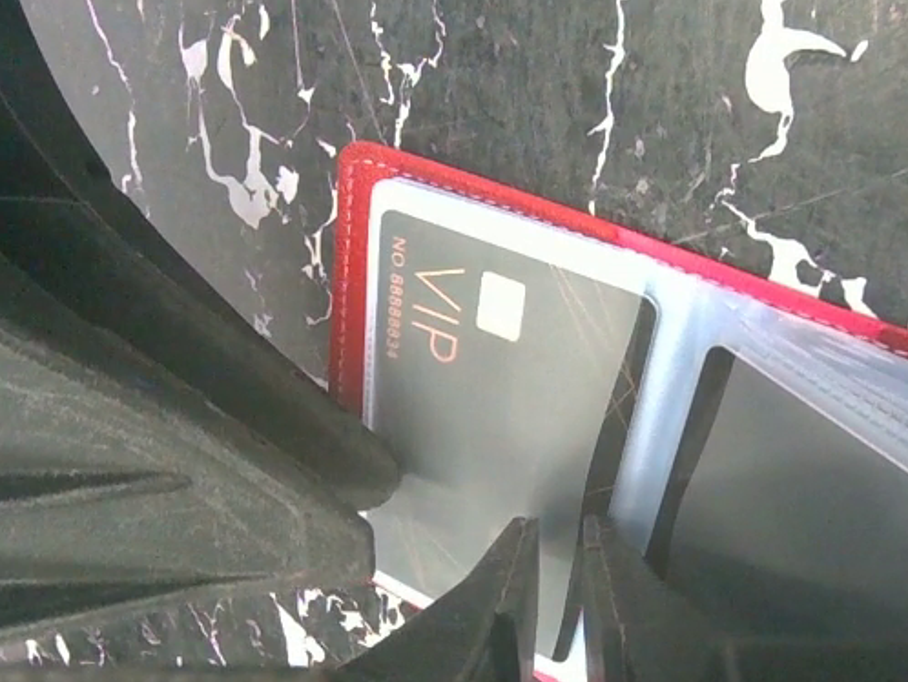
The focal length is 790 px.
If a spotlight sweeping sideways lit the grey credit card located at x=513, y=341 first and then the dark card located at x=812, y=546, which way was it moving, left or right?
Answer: right
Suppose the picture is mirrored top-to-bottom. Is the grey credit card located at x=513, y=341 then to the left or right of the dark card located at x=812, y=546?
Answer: left
